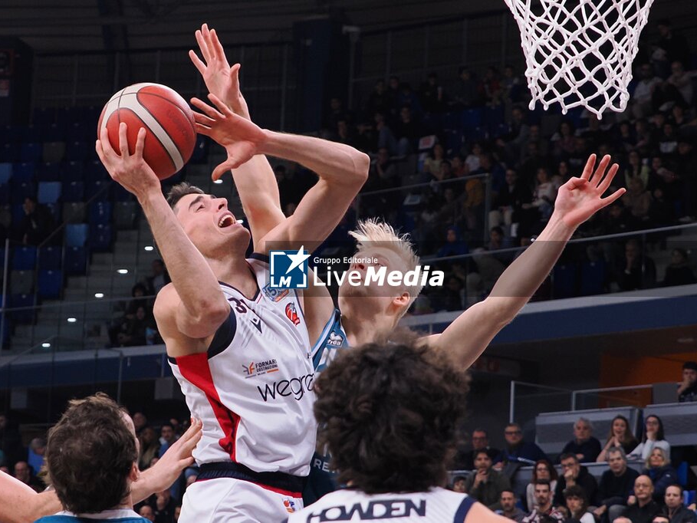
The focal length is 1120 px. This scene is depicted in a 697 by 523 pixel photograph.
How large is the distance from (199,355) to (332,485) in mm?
642

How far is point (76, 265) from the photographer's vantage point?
15824 millimetres

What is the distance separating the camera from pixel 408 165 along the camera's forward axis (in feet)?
53.8

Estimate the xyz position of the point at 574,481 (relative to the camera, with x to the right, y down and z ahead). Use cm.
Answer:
(205, 199, 1019)

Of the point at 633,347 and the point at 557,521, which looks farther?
the point at 633,347

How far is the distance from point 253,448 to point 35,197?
52.9ft

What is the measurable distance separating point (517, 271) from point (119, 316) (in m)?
11.6

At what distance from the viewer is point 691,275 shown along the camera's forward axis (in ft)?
39.4

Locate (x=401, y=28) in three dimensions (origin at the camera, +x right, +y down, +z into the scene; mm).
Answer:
(928, -4084, 19726)

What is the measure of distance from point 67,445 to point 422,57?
56.6 ft

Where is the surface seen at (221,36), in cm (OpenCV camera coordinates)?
(-235, -415, 2072)

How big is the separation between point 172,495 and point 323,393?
11470 mm

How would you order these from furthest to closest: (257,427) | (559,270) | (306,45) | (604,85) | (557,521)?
1. (306,45)
2. (559,270)
3. (557,521)
4. (604,85)
5. (257,427)

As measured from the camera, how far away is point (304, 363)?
3.62 metres

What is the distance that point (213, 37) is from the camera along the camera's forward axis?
3.89m

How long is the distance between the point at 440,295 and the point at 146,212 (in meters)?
9.72

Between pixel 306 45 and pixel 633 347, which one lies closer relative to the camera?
pixel 633 347

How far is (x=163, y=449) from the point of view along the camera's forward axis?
1385 cm

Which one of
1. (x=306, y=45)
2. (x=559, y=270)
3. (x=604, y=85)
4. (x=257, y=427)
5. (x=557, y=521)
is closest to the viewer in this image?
(x=257, y=427)

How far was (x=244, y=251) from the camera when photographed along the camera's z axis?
149 inches

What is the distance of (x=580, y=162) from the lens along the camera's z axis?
1384 cm

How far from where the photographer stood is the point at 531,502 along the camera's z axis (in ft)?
33.7

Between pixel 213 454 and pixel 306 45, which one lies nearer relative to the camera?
pixel 213 454
